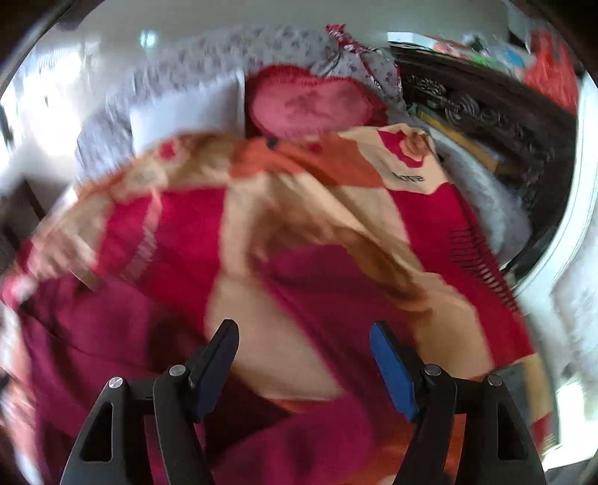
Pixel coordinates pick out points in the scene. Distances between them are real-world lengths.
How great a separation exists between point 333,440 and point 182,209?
0.323 m

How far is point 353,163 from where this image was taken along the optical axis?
353 millimetres

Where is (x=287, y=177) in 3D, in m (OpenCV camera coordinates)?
(-0.019, -0.126, 0.316)

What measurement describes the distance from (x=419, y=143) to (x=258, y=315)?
47.0 cm

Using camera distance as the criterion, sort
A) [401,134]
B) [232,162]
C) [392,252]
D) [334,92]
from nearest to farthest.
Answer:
[392,252]
[232,162]
[401,134]
[334,92]

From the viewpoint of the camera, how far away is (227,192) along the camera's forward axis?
0.309 metres

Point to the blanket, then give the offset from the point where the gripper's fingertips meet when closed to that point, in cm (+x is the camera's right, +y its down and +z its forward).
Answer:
(336, 209), offset (4.6, -10.9, 16.2)

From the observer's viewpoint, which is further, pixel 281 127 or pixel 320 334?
pixel 281 127

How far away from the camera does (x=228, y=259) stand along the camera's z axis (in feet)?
0.815

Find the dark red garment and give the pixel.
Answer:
[93,328]

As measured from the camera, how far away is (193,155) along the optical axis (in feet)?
1.141

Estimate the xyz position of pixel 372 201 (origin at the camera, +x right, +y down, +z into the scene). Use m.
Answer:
(0.101, -0.090, 0.305)

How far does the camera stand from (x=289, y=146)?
36.7 cm

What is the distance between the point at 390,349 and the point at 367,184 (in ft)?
0.951

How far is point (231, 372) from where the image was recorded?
16.2 centimetres

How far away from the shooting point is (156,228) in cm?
28.5

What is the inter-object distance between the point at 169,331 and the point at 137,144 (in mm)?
701

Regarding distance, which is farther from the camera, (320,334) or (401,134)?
(401,134)

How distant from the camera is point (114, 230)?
0.297m
